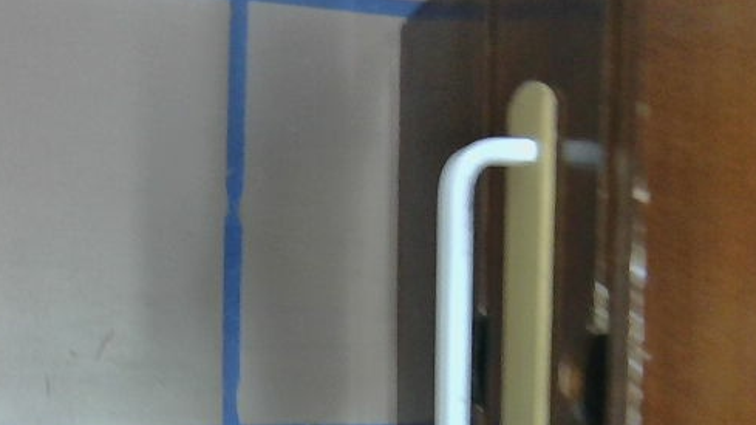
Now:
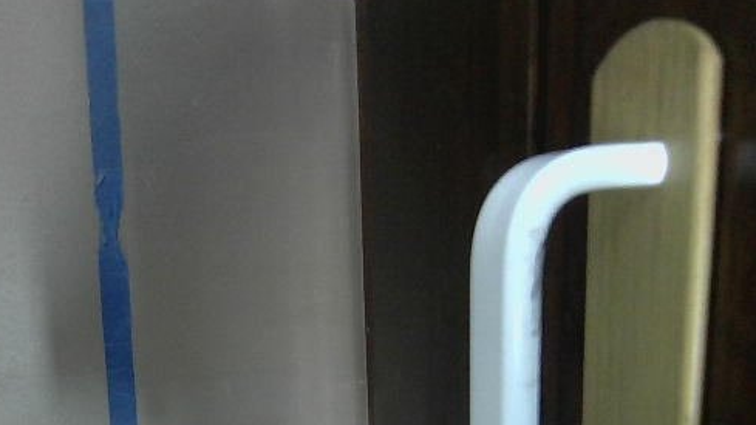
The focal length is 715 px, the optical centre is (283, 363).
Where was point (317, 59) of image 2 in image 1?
[374, 104]
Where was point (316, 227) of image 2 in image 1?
[367, 214]
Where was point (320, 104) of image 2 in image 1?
[374, 133]
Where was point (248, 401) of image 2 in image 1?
[314, 328]
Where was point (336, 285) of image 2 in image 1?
[379, 254]
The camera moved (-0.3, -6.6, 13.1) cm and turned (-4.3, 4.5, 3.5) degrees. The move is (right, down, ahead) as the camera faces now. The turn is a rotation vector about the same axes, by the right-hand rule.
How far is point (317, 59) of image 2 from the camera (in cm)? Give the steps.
Same point in image 1: (374, 104)
Lens distortion: small
Without the rotation = (374, 104) rotated by (4.3, -4.5, -3.5) degrees = (301, 40)
Disparity in y = 40 - 59 = -19 px
Pixels from centre = 40 - 363 = -323 px
Depth = (focal length * move down - pixels from centre * move ahead) / disparity = (715 * (-6.6) - (-323) * 13.1) / (-19) = (-4719 - (-4231.3)) / (-19) = -487.7 / (-19) = 25.7 cm
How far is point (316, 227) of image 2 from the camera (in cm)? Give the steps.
Same point in image 1: (367, 214)
Lens distortion: small
Without the rotation = (367, 214) rotated by (4.3, -4.5, -3.5) degrees = (301, 155)
Disparity in y = 155 - 227 = -72 px
Pixels from centre = 155 - 363 = -208 px
Depth = (focal length * move down - pixels from centre * move ahead) / disparity = (715 * (-6.6) - (-208) * 13.1) / (-72) = (-4719 - (-2724.8)) / (-72) = -1994.2 / (-72) = 27.7 cm
